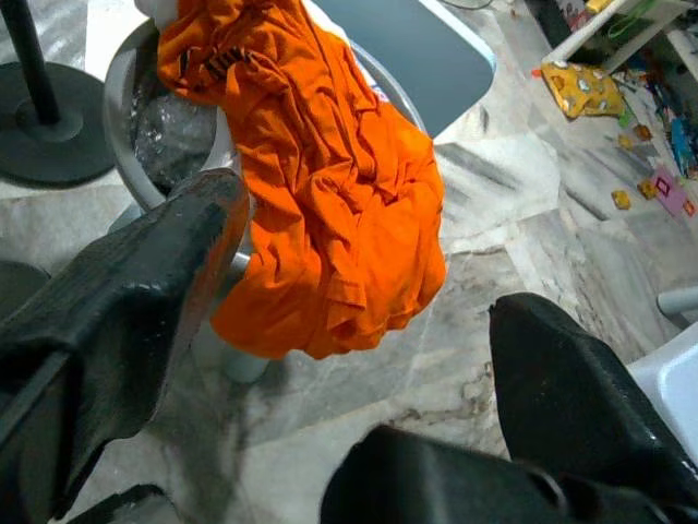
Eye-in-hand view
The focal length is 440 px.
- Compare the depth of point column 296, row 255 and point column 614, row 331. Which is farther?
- point column 614, row 331
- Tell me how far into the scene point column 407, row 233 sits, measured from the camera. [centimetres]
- roughly 38.7 cm
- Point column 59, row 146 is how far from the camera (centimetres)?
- roughly 92.2 cm
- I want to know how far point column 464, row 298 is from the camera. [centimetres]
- roughly 120.2 cm
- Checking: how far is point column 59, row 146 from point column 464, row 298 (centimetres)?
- roughly 102.3 cm
